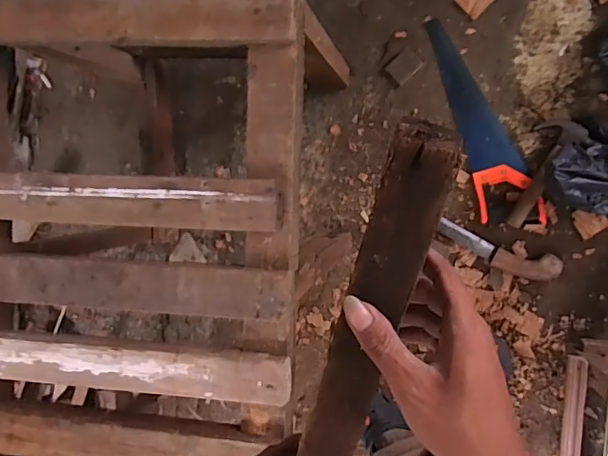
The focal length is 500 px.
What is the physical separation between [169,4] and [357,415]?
1.630 ft

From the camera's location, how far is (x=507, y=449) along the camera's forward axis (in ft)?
0.894

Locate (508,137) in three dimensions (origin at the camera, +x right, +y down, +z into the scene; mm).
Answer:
(392, -172, 904)

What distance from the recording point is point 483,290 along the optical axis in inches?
37.09

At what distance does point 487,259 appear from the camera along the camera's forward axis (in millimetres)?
937

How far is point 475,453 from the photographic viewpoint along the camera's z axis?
266 mm

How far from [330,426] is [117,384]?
39.9 centimetres

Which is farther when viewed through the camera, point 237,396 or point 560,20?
point 560,20

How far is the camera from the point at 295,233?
2.034ft

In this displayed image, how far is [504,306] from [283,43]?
665 mm

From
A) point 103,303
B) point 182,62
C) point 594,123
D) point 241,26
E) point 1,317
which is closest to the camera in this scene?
point 241,26

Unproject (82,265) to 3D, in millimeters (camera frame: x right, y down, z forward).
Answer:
(-270, 46, 665)

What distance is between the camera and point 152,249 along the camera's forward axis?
3.704 feet

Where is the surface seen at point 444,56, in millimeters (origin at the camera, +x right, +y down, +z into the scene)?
(271, -329, 921)

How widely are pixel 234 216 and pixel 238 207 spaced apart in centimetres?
1.5

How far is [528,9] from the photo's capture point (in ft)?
2.858

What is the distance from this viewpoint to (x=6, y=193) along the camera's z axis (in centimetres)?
68.2

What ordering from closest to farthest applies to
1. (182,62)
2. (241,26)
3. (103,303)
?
(241,26) → (103,303) → (182,62)

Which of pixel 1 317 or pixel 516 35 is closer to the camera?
pixel 1 317

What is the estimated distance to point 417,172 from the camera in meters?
0.269

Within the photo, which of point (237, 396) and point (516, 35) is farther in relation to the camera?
point (516, 35)

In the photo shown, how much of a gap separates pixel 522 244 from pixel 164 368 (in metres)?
0.668

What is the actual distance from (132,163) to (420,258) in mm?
943
